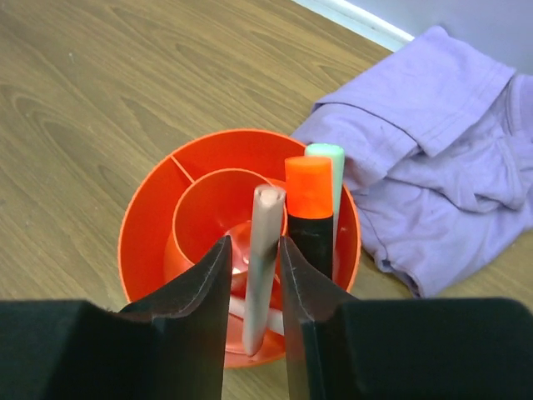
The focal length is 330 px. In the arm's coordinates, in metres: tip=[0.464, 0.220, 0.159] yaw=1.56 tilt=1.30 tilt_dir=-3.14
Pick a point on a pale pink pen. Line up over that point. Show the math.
Pale pink pen: pixel (269, 197)
Where the gripper would land: (255, 244)
Error right in the picture ≈ 0.009 m
Error up in the picture ≈ 0.012 m
Picture right, in the arm's axes = (cos(yaw), sin(yaw)) = (cos(1.56), sin(1.56)) = (0.011, 1.000)
Picture up, in the arm's axes = (-sin(yaw), cos(yaw)) = (-1.000, 0.011)
Move = error right * picture right + error up * picture up = 0.009 * (0.011, 1.000) + 0.012 * (-1.000, 0.011) = (-0.012, 0.009) m
Target = tip + move = (0.464, 0.220) + (-0.012, 0.009) = (0.452, 0.229) m
Length of the move = sqrt((-0.012)^2 + 0.009^2) = 0.015 m
Already lined up (within 0.02 m)? 0.015 < 0.02, so yes
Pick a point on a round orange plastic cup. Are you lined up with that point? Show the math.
Round orange plastic cup: pixel (260, 152)
Where the gripper would land: (255, 244)
Error right in the picture ≈ -0.003 m
Error up in the picture ≈ 0.087 m
Picture right, in the arm's axes = (cos(yaw), sin(yaw)) = (cos(1.56), sin(1.56)) = (0.011, 1.000)
Picture up, in the arm's axes = (-sin(yaw), cos(yaw)) = (-1.000, 0.011)
Move = error right * picture right + error up * picture up = -0.003 * (0.011, 1.000) + 0.087 * (-1.000, 0.011) = (-0.087, -0.002) m
Target = tip + move = (0.464, 0.220) + (-0.087, -0.002) = (0.377, 0.218) m
Length of the move = sqrt((-0.087)^2 + (-0.002)^2) = 0.087 m
Lined up (within 0.02 m)? 0.087 >= 0.02, so no
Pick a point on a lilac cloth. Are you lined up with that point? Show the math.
Lilac cloth: pixel (431, 127)
Where the gripper would land: (255, 244)
Error right in the picture ≈ 0.140 m
Error up in the picture ≈ 0.125 m
Picture right, in the arm's axes = (cos(yaw), sin(yaw)) = (cos(1.56), sin(1.56)) = (0.011, 1.000)
Picture up, in the arm's axes = (-sin(yaw), cos(yaw)) = (-1.000, 0.011)
Move = error right * picture right + error up * picture up = 0.140 * (0.011, 1.000) + 0.125 * (-1.000, 0.011) = (-0.123, 0.141) m
Target = tip + move = (0.464, 0.220) + (-0.123, 0.141) = (0.341, 0.361) m
Length of the move = sqrt((-0.123)^2 + 0.141^2) = 0.187 m
Lined up (within 0.02 m)? 0.187 >= 0.02, so no
